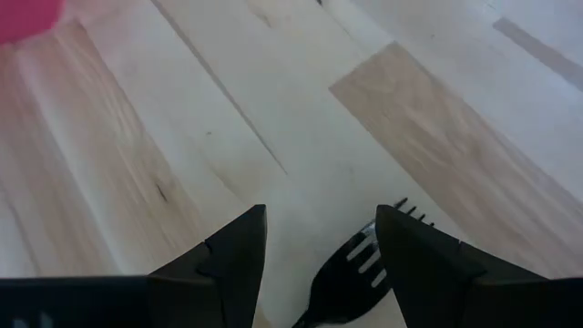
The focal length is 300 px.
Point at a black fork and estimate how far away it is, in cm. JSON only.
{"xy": [351, 272], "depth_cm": 12.2}
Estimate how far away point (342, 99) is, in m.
0.15
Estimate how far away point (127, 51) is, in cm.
17.2
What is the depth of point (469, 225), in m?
0.12
